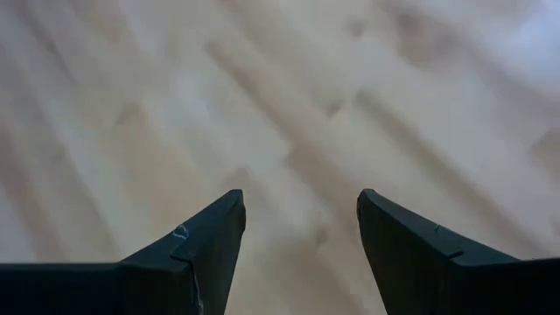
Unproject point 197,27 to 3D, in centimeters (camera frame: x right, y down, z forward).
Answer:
(-9.0, -14.4, 31.4)

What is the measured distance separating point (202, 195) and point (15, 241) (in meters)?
0.195

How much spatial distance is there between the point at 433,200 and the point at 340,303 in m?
0.109

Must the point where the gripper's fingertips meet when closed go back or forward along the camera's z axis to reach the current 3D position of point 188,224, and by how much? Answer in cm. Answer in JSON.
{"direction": "back", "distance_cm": 3.4}

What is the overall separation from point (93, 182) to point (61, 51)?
0.584 ft

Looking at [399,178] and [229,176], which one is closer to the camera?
[399,178]

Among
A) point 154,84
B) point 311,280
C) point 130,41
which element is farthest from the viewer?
point 130,41

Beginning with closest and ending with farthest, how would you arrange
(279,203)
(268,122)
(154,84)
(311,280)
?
(311,280) → (279,203) → (268,122) → (154,84)

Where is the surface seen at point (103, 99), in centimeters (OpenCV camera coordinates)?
(-19.0, -6.3, 30.8)

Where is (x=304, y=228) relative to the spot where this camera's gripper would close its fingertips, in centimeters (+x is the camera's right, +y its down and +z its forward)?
(1.1, 4.1, 12.8)

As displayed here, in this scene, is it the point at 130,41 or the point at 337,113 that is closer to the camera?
the point at 337,113

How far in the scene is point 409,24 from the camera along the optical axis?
0.899ft

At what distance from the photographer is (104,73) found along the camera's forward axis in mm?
317

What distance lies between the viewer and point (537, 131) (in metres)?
0.229

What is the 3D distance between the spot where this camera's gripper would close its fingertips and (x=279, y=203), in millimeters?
140

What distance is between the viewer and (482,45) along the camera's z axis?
257 mm

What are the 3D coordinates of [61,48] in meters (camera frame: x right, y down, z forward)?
(-0.260, -0.130, 0.338)

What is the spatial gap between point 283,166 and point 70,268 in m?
0.222

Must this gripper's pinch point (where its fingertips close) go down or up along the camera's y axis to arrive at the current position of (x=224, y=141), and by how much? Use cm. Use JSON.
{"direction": "up", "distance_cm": 3.4}

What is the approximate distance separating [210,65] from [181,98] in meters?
0.046

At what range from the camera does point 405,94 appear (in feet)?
0.839

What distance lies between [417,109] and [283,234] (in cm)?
16.0

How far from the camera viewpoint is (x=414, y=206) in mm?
229

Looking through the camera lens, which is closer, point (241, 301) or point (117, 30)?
point (241, 301)

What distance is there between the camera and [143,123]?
29.1cm

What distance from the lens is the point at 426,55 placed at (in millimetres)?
263

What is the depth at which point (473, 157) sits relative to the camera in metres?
0.232
